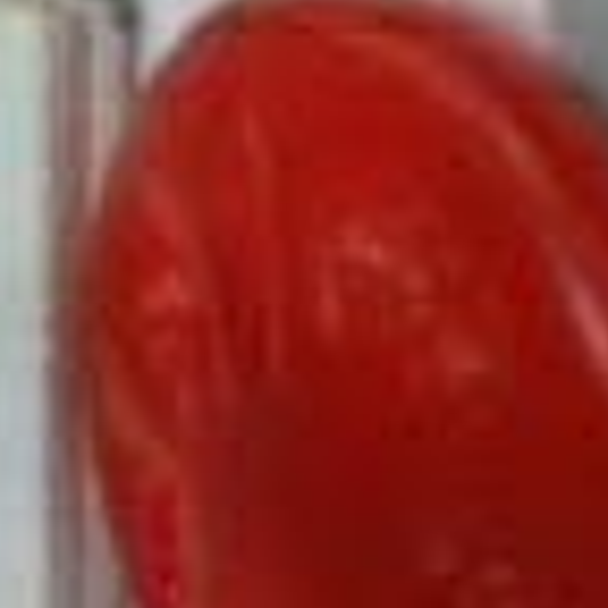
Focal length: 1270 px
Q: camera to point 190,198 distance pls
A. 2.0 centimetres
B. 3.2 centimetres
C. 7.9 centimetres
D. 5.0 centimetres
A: C
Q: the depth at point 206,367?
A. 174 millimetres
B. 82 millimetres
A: B
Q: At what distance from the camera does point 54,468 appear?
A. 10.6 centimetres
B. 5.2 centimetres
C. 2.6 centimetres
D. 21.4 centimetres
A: A
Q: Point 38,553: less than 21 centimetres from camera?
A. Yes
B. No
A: A
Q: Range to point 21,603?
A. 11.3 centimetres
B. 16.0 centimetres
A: A
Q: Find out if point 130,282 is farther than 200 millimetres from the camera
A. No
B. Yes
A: A
